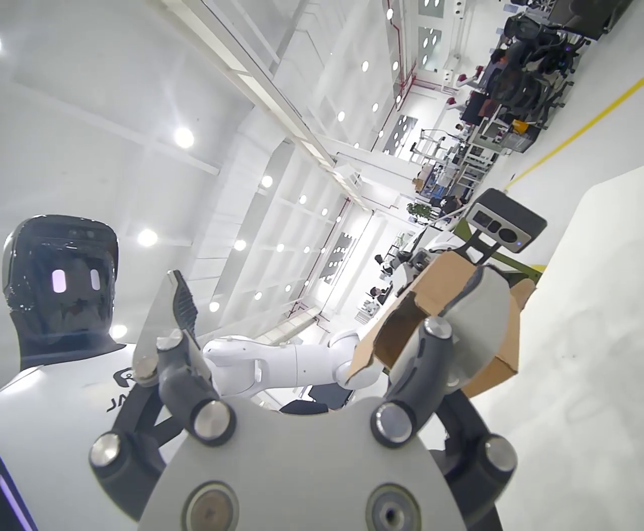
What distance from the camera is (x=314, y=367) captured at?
1.684 feet

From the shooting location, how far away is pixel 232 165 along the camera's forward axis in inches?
163.10

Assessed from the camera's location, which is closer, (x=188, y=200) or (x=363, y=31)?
(x=188, y=200)

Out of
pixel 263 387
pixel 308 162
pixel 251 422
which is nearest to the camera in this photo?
pixel 251 422

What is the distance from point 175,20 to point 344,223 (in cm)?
542.3

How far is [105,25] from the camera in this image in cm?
244.1

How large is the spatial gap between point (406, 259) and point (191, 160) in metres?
4.341

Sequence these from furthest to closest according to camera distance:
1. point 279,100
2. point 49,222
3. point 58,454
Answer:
1. point 279,100
2. point 49,222
3. point 58,454

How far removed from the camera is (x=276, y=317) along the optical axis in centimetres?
704.1

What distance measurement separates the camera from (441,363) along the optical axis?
0.069m

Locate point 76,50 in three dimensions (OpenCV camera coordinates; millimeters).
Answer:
(-2589, -2289, 2375)

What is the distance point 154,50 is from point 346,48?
3667 mm

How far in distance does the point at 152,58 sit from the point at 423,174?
4838 millimetres

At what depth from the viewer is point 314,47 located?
13.858 ft

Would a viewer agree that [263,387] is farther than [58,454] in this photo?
Yes

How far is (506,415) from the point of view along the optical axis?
1.319 ft

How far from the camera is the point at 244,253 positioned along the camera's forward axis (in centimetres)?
526.0

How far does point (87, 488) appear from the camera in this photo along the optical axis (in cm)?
20.2

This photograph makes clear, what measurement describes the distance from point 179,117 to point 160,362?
4385 millimetres

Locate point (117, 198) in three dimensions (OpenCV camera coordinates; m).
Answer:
(-2.730, -0.806, 3.335)

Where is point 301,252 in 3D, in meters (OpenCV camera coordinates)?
(-0.287, -0.083, 6.694)

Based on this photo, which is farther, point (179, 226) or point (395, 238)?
point (395, 238)

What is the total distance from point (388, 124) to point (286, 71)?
3737mm
